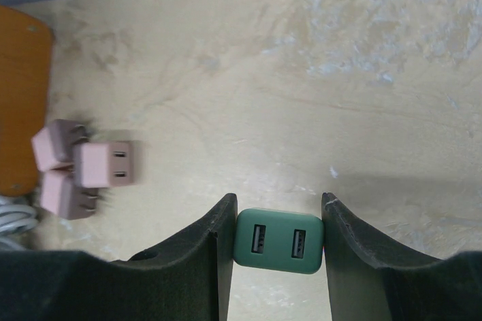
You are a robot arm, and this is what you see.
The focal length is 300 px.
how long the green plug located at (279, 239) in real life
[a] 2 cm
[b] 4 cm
[b] 4 cm
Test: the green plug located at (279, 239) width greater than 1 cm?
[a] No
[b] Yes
[b] Yes
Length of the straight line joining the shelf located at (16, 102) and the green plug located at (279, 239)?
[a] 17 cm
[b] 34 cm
[b] 34 cm
